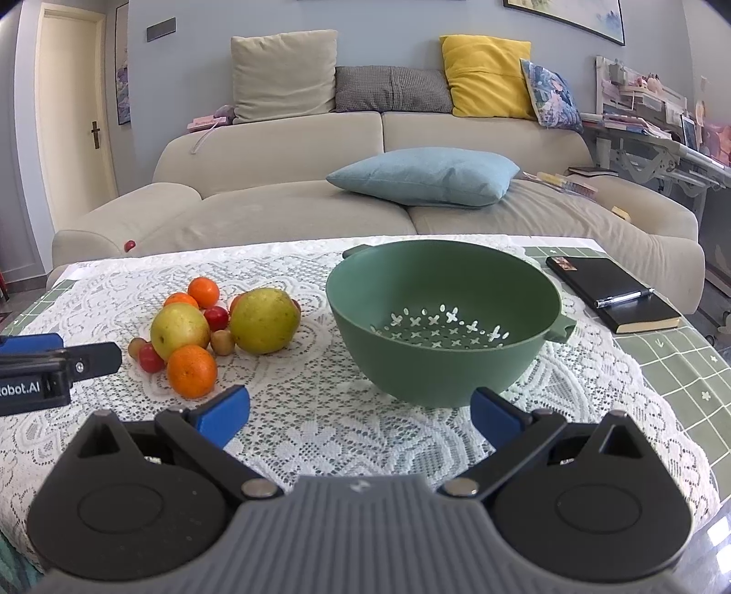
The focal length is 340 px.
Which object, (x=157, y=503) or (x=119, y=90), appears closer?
(x=157, y=503)

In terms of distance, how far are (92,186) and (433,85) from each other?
8.694 feet

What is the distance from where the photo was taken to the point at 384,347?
0.698ft

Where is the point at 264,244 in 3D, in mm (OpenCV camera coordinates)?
(-178, -116, 613)

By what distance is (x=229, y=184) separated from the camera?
122.4 centimetres

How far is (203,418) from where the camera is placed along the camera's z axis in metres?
0.09

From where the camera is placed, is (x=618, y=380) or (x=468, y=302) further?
(x=468, y=302)

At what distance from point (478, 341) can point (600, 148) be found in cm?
158.4

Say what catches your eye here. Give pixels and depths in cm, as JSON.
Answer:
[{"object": "green colander", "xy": [445, 315], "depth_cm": 36.8}, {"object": "pen", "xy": [625, 299], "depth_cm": 35.6}]

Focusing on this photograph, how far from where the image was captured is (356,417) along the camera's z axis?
10.15 inches

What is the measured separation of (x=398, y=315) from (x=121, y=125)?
3032 mm

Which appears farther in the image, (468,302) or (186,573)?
(468,302)

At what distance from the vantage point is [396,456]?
224 mm

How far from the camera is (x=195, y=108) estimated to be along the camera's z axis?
1.25 m

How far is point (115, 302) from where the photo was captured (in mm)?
446

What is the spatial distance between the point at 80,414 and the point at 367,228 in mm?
605

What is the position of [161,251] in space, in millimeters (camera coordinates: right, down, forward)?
(-453, -128, 678)

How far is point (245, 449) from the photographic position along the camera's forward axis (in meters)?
0.23
